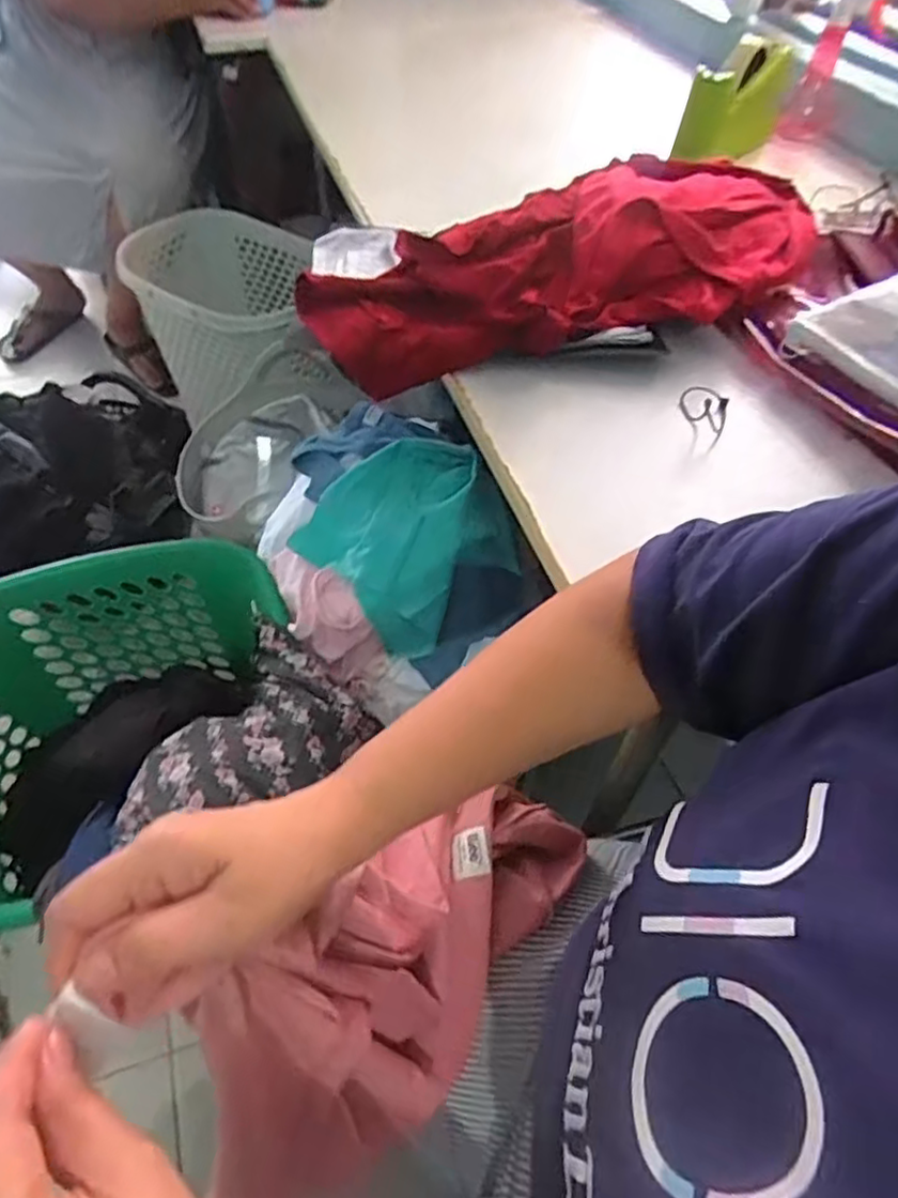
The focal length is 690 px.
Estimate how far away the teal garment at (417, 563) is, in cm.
75.2
